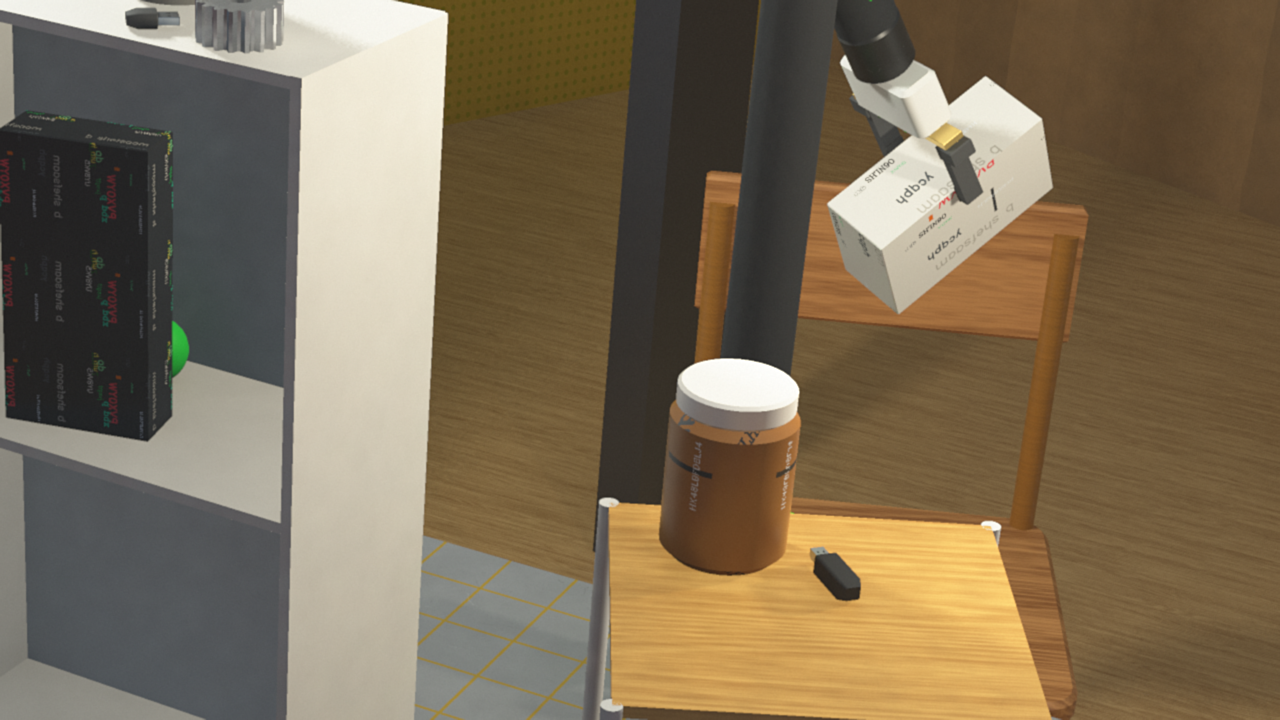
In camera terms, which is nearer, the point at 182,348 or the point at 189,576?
the point at 182,348

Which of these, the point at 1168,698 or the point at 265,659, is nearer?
the point at 265,659

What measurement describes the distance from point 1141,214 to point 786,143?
3769mm

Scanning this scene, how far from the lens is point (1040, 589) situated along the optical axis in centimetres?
275.6

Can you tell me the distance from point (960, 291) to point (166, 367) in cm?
142.0

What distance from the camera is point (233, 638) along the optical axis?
168.9 cm

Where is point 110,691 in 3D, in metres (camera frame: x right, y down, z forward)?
(-0.370, 0.232, 1.749)

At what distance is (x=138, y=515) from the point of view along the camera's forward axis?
5.540ft

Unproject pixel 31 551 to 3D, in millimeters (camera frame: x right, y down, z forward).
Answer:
(-424, 133, 1743)

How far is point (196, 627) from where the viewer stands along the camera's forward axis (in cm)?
170.1

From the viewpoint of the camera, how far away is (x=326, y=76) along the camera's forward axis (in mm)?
1343

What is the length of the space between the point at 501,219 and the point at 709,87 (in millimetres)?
1486

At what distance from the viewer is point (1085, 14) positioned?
554.3cm

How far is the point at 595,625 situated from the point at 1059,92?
4356 mm

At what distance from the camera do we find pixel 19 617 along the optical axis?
1.759 metres

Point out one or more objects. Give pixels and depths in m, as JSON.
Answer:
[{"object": "plug", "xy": [150, 18], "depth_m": 1.375}, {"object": "gear", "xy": [239, 24], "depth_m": 1.350}]

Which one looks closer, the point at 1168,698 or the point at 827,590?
the point at 827,590

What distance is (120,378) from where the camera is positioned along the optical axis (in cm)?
149.9
